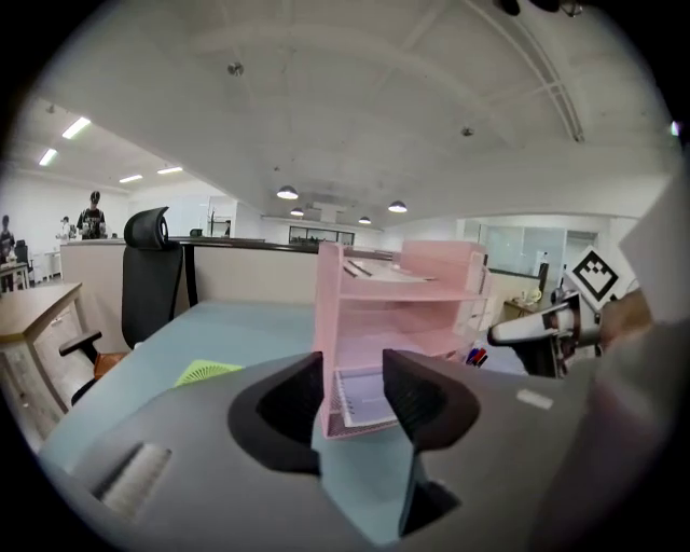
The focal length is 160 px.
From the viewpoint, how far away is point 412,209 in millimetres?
5090

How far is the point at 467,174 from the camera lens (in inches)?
118.64

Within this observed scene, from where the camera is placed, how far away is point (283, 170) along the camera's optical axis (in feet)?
13.53

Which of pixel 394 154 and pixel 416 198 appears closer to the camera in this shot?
pixel 394 154

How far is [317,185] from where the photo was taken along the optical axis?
5.14 metres

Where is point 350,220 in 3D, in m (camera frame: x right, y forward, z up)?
(0.112, 6.910, 2.325)

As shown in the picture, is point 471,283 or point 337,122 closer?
point 471,283

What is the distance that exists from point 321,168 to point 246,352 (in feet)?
16.33

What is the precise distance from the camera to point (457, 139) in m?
2.35

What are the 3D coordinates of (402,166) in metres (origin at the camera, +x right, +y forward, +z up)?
(1.428, 3.698, 2.815)

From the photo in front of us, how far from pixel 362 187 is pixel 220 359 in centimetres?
572.1

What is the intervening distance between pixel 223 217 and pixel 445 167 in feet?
20.83

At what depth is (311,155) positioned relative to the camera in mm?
3561

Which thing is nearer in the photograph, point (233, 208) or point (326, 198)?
point (233, 208)

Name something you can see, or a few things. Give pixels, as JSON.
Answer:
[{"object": "pale spiral notebook", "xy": [367, 397]}, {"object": "pink tiered desk organizer", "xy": [325, 322]}, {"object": "green fan", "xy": [204, 372]}]

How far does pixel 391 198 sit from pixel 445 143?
9.941 feet

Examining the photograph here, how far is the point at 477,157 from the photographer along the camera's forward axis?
2641 mm

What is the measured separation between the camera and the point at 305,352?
1.305 ft
